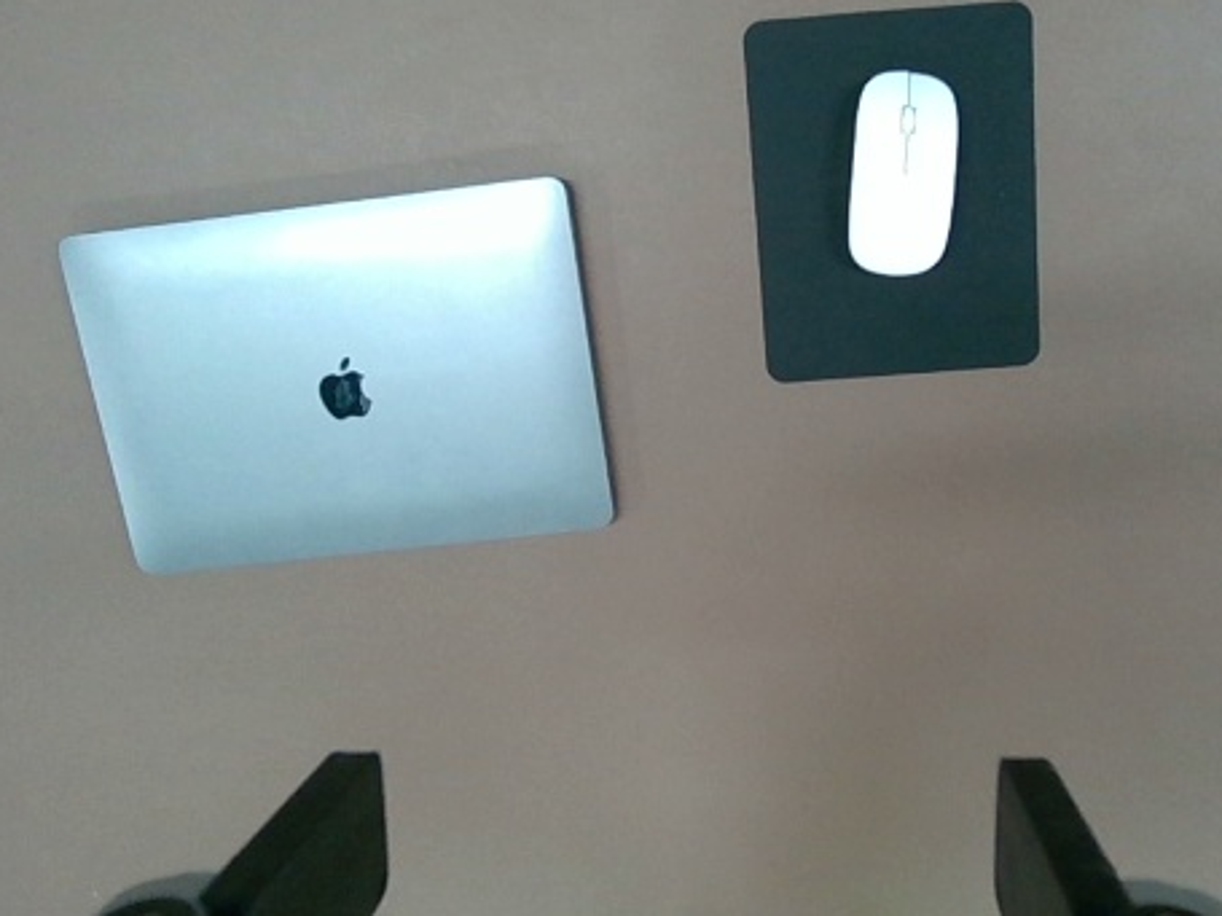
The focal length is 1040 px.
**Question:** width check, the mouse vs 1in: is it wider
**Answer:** Yes

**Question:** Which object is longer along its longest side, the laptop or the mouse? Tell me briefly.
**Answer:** In real life, the laptop.

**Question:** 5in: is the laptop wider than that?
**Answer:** Yes

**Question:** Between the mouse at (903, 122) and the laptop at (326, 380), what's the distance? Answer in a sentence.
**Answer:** It comes to 14.7in.

